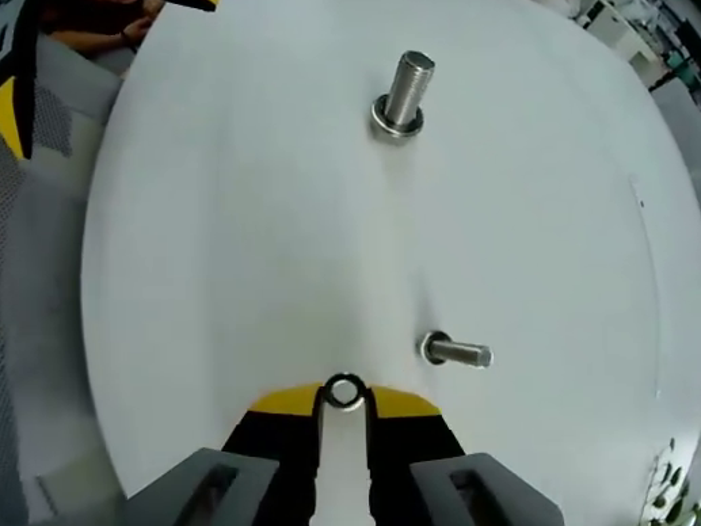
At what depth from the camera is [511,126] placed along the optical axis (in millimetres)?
204

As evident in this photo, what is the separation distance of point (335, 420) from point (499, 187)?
0.19 metres

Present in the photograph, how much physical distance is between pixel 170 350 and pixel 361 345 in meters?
0.12

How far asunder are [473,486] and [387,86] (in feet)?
0.79

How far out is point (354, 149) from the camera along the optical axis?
0.18m

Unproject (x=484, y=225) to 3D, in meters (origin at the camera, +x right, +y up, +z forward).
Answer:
(0.091, 0.025, 0.180)

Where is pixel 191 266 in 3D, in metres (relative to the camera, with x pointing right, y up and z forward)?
(-0.095, -0.002, 0.155)

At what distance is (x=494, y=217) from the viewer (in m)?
0.18

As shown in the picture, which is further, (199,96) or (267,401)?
(199,96)

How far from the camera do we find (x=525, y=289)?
0.17m

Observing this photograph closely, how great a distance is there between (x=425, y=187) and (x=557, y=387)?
183 mm

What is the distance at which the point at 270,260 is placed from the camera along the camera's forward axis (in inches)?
6.32

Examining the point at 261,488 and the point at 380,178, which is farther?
the point at 380,178

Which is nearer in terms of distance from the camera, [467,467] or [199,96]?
[467,467]

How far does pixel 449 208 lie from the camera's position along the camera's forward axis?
17.9cm

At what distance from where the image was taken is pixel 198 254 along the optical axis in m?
0.16

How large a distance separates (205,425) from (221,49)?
30.4 centimetres

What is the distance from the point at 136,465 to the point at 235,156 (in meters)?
0.23

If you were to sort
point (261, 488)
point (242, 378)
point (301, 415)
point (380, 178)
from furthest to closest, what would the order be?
point (380, 178)
point (242, 378)
point (301, 415)
point (261, 488)

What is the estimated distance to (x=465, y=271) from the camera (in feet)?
0.56

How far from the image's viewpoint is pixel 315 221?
0.17 meters

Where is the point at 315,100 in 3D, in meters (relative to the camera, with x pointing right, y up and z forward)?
(-0.024, 0.119, 0.186)

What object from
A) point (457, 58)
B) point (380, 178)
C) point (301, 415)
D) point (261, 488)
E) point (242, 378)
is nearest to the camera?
point (261, 488)
